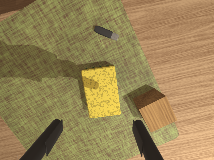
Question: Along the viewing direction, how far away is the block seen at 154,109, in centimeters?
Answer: 22.4 centimeters.

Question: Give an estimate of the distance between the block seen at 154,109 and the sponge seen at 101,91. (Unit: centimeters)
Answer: 10.9 centimeters.

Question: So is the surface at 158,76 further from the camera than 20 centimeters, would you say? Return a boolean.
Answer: True

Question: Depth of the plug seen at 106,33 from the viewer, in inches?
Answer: 9.4 inches.

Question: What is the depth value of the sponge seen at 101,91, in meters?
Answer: 0.237 meters.

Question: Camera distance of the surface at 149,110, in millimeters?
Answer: 225 millimeters.

